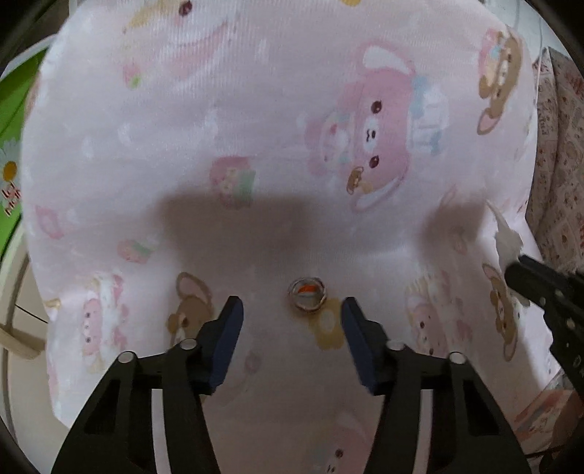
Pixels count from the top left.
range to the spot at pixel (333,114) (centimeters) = 9
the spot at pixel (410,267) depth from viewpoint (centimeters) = 16
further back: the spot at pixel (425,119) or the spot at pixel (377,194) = spot at pixel (377,194)
